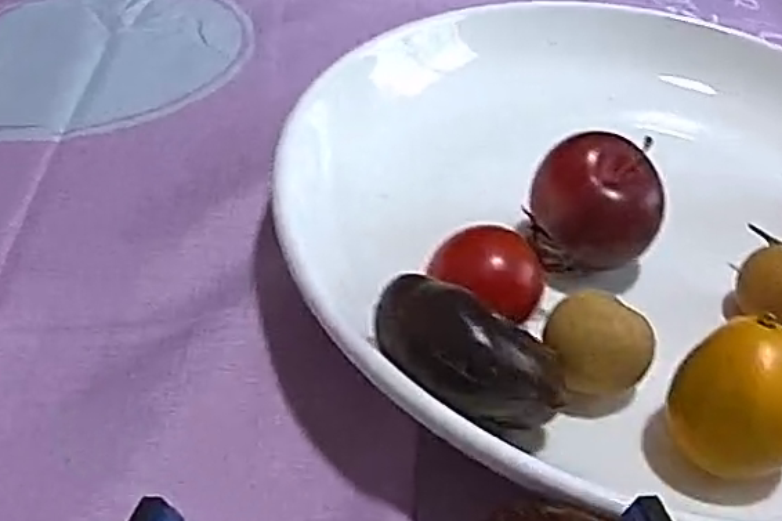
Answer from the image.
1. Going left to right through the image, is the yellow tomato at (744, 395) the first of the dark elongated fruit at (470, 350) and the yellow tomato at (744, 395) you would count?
No.
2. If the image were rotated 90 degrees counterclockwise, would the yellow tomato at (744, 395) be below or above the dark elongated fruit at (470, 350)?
Above.
